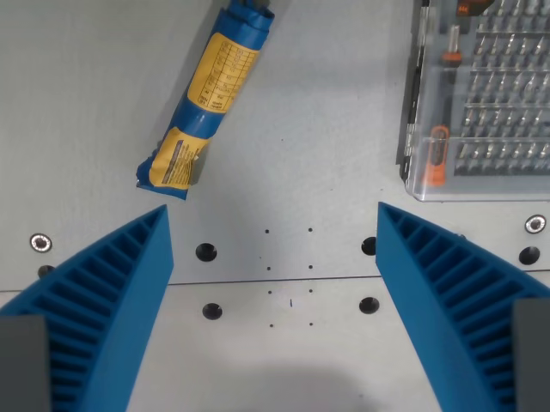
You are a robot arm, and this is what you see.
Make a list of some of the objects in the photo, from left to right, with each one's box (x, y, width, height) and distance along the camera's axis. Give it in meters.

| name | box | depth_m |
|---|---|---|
| blue yellow tube package | [137, 0, 137, 199] | 0.331 |
| clear plastic screwdriver case | [405, 0, 145, 201] | 0.385 |
| orange black screwdriver | [424, 25, 37, 161] | 0.395 |
| metal screwdriver bit | [464, 109, 10, 17] | 0.381 |
| metal screwdriver bit | [512, 73, 10, 21] | 0.371 |
| metal screwdriver bit | [519, 38, 10, 18] | 0.362 |

